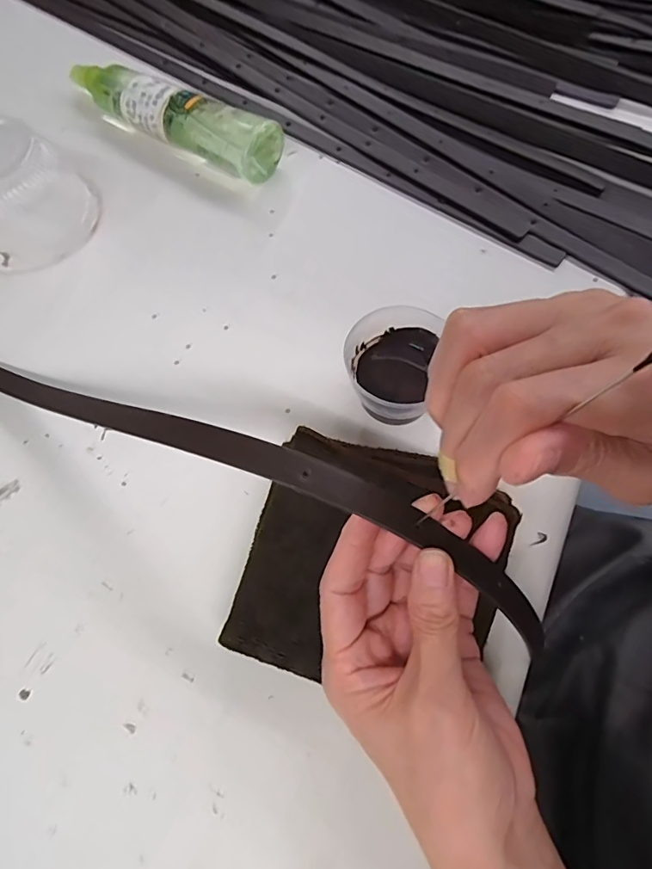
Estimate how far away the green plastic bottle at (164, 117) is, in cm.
41.0
